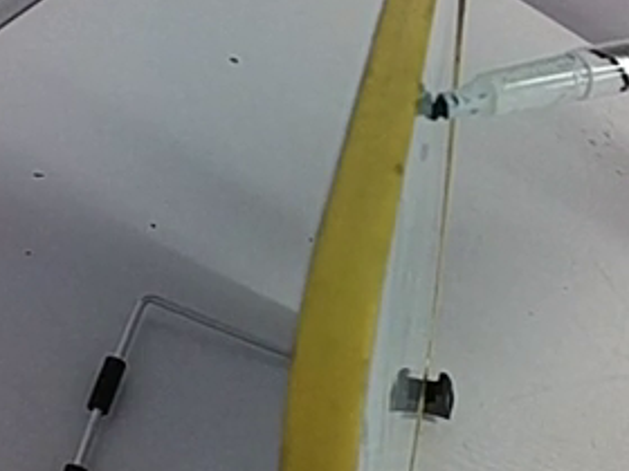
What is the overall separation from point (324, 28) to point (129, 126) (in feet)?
0.64

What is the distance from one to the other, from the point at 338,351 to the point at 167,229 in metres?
0.38

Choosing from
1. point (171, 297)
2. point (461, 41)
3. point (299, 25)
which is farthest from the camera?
point (461, 41)

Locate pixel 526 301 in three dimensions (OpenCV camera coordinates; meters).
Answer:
(0.136, 0.043, 0.476)

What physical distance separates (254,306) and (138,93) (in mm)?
167

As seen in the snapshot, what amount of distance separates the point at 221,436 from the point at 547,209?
298 mm

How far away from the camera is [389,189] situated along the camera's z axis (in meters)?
0.07

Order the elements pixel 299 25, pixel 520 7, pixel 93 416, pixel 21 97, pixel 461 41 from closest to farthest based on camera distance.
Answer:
pixel 93 416
pixel 21 97
pixel 299 25
pixel 461 41
pixel 520 7

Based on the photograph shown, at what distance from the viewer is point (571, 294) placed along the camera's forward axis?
0.49 metres

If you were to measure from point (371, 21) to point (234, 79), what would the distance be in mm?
154

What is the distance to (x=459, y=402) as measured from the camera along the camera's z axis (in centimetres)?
41.6

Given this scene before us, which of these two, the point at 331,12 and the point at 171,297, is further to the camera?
the point at 331,12

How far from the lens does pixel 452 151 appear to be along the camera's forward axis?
1.771 ft

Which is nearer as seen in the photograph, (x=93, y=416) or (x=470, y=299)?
(x=93, y=416)

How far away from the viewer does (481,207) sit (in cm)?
51.5

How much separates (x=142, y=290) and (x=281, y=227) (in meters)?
0.10

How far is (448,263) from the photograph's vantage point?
0.47 m

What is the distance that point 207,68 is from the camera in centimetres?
51.2

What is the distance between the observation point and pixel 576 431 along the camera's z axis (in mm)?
427

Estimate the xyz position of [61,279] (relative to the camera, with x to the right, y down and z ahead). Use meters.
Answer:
(-0.132, 0.023, 0.384)

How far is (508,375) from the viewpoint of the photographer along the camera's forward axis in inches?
17.21

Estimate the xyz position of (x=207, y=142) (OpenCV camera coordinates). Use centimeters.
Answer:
(-6.7, -5.8, 47.2)

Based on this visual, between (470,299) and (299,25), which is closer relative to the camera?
(470,299)
